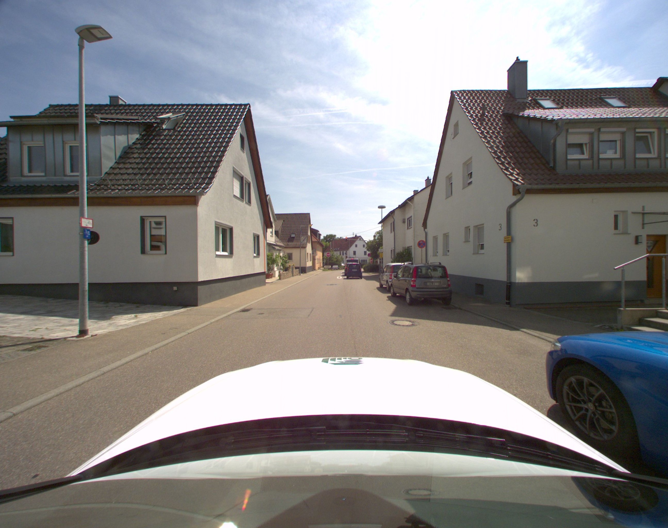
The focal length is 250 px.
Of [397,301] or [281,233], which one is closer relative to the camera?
[397,301]

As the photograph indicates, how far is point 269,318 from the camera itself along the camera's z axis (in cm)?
706

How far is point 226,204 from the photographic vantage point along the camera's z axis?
1112 centimetres

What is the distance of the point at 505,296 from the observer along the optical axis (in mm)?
8496

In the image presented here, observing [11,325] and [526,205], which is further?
[526,205]

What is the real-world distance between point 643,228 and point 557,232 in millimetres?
2719

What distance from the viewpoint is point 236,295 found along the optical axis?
11.9 meters

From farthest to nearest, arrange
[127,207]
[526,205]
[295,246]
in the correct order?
[295,246], [127,207], [526,205]

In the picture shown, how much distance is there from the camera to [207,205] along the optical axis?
9518 millimetres

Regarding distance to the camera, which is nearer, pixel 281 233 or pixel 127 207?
pixel 127 207

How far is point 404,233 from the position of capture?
25709 mm

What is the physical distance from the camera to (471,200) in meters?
10.7

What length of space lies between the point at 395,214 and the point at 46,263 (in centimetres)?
2393

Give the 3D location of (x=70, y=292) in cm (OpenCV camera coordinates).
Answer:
(-962, 105, 896)

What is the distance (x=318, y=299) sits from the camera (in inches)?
419

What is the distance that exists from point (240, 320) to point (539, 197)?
32.2 feet

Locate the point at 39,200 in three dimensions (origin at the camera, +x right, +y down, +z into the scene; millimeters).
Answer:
(-10454, -2155, 8745)

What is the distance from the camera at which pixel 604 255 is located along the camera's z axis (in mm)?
7922

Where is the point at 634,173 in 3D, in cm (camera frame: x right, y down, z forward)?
(953, -284, 805)

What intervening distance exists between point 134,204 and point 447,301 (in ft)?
37.8

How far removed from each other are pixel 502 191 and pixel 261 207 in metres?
13.0

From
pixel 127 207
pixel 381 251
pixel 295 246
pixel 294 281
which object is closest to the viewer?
pixel 127 207

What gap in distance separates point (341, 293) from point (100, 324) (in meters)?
8.60
